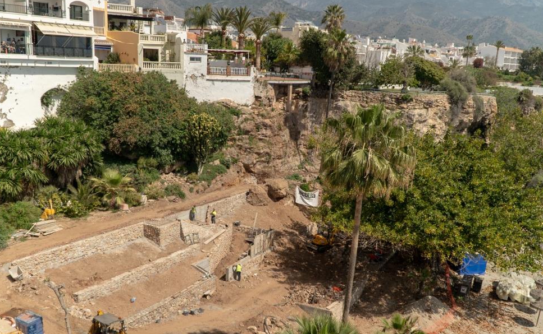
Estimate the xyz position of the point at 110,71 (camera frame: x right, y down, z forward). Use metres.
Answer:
(-11.82, -7.02, 34.15)

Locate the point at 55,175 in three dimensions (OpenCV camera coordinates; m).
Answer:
(-12.91, 0.49, 27.60)

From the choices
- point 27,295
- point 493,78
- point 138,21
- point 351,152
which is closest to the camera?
point 351,152

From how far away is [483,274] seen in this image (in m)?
25.8

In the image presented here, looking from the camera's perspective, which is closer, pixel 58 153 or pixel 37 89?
pixel 58 153

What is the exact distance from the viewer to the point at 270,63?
5581cm

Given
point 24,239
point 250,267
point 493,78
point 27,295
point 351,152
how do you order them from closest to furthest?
point 351,152
point 27,295
point 24,239
point 250,267
point 493,78

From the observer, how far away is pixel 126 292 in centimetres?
2157

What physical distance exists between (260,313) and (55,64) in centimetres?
2294

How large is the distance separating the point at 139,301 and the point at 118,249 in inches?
182

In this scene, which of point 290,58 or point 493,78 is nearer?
point 290,58

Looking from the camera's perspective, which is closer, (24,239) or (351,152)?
(351,152)

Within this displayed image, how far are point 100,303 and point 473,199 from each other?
1730 cm

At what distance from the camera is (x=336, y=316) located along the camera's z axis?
21468 mm

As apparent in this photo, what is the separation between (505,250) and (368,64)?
47.1m

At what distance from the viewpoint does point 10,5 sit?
103 feet

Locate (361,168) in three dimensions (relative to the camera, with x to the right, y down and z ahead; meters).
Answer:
(2.89, 0.07, 15.21)

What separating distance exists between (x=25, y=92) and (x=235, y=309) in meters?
21.1

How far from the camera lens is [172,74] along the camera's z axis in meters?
38.0

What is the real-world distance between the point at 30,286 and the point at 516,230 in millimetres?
21185

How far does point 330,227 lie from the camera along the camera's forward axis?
30.3 metres

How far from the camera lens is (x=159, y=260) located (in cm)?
2413

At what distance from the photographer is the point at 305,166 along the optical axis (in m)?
43.8
